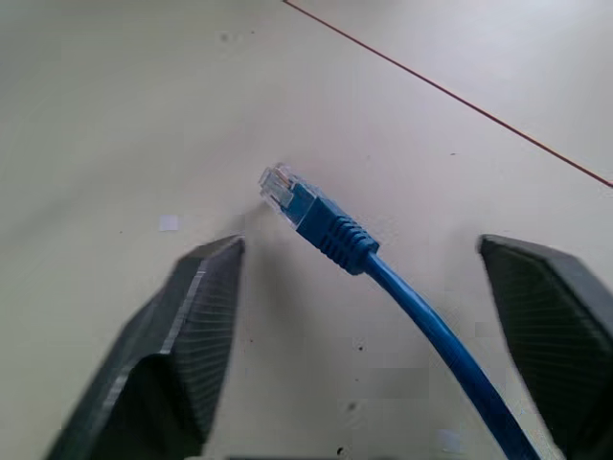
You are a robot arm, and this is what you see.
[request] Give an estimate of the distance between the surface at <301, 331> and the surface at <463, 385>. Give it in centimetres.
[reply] Approx. 4 cm.
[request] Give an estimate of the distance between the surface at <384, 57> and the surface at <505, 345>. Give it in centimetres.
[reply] Approx. 13 cm.
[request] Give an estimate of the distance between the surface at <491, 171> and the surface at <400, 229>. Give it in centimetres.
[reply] Approx. 5 cm.
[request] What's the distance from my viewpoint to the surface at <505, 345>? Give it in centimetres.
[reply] Approx. 9 cm.
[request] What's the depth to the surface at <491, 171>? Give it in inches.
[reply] Approx. 5 in.
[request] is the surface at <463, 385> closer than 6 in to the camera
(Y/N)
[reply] Y.
